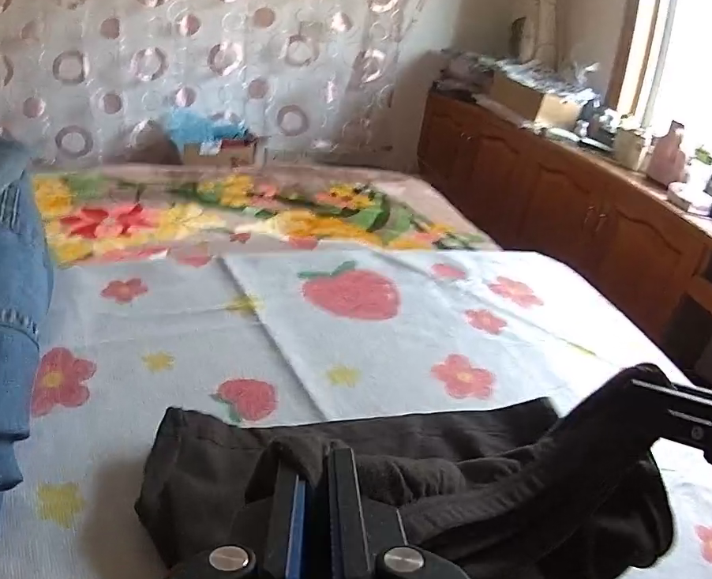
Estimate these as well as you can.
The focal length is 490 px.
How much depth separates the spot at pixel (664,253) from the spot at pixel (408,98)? 0.976 meters
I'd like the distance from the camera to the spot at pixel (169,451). 0.208 meters
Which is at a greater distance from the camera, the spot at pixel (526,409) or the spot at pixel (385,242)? the spot at pixel (385,242)
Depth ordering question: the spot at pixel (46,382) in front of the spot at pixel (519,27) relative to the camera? yes
